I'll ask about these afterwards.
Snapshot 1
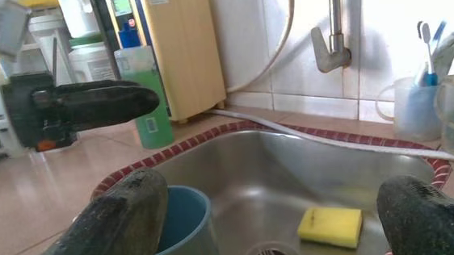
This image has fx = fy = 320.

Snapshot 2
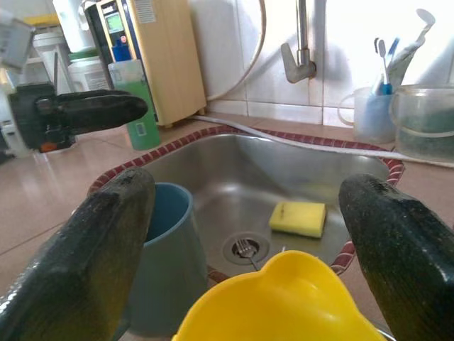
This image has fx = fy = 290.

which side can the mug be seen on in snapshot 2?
right

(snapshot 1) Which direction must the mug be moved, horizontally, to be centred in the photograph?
left

